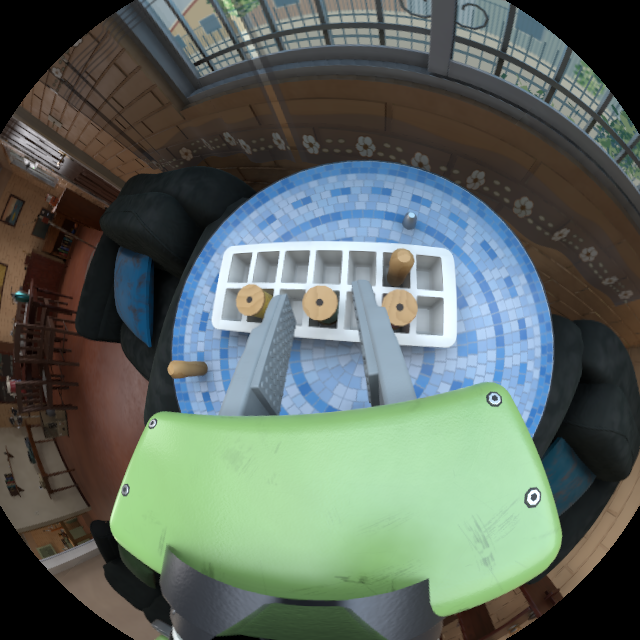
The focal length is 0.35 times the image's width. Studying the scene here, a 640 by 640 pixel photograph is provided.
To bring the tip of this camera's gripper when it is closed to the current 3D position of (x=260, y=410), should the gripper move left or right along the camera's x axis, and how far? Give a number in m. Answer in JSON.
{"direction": "left", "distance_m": 0.025}

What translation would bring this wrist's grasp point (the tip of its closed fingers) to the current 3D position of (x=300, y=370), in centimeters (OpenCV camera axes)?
(-2.4, 7.4, 10.2)

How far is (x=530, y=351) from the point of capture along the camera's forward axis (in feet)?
0.631

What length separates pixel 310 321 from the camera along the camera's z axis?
22.6 cm

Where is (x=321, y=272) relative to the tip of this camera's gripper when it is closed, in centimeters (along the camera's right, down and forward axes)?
(0.0, -3.7, 10.6)

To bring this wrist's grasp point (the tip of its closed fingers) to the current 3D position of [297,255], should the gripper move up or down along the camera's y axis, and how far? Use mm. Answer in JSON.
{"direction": "up", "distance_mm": 56}

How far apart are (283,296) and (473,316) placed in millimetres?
218

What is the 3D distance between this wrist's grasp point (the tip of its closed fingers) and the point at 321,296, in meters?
0.051

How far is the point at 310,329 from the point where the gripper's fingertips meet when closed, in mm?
79

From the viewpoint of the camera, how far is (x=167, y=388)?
0.378 m

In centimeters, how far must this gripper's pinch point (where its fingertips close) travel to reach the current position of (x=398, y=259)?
8.1

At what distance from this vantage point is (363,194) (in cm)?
26.5

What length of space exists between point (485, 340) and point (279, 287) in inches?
9.62

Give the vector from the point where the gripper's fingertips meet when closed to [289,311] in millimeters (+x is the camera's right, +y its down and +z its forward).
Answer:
(-20, 12, -16)

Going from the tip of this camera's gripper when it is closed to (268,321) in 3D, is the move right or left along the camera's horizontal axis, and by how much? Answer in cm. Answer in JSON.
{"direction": "left", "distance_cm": 2.7}

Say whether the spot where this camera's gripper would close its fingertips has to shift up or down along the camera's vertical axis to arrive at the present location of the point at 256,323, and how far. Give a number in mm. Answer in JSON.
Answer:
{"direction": "down", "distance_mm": 21}

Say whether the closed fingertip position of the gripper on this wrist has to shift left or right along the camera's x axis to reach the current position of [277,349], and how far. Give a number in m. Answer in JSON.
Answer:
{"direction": "left", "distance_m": 0.021}

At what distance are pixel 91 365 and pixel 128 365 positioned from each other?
35.59 inches

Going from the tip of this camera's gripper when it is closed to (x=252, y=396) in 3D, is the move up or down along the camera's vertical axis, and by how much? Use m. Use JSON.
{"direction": "down", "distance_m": 0.045}

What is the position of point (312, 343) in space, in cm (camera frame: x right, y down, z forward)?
(-0.8, 2.6, 24.9)
